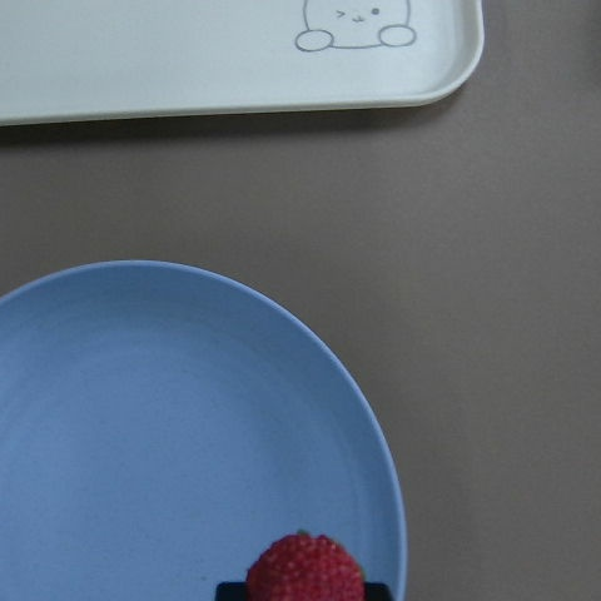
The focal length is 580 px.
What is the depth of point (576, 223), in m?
0.269
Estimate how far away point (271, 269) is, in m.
0.278
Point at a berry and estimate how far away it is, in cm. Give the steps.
Pixel: (302, 569)
Opposite edges: (252, 567), (358, 567)
Size in pixels = 358 - 252 = 106 px
Actual size ~ 2.3 cm
Distance = focal length * actual size / size in pixels = 580 * 2.3 / 106 = 12.6 cm
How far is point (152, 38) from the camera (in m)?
0.302
